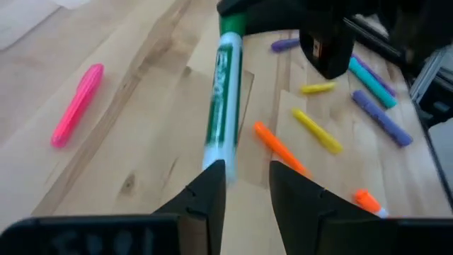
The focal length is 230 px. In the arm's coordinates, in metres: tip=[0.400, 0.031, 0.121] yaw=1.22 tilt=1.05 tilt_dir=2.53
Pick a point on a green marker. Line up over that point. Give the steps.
Green marker: at (224, 99)
Going straight down, the gripper lands at: (188, 225)
Error right in the picture ≈ -0.013 m (as if seen from straight overhead; perspective puts the point's pixel right of the landing spot)
Error up in the picture ≈ 0.042 m
Picture right, in the arm's axes = (cos(yaw), sin(yaw)) = (cos(1.22), sin(1.22)) = (0.344, 0.939)
Picture up, in the arm's axes = (-sin(yaw), cos(yaw)) = (-0.939, 0.344)
Move = error right · picture right + error up · picture up = -0.013 · (0.344, 0.939) + 0.042 · (-0.939, 0.344) = (-0.044, 0.002) m
Goal = tip + move = (0.400, 0.031) + (-0.044, 0.002) = (0.356, 0.033) m
Distance to move = √((-0.044)² + 0.002²) = 0.044 m
Lined up before moving (within 0.02 m)? 0.044 ≥ 0.02, so no
